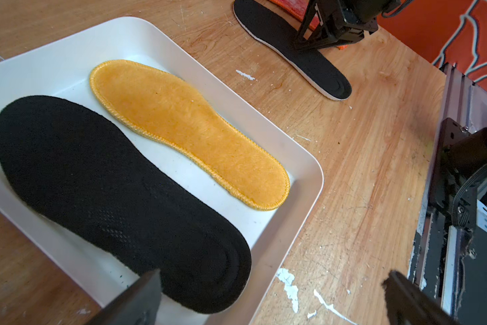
Input: How far is the black insole near (75, 168) laterally from where the fingertips are in cm? Digits only. Use signs: + is right.
Output: -15.3
Input: How far is the black insole near (75, 168) beyond where the jaws currently end, along the gripper axis in cm? Digits only.
Output: 9.1
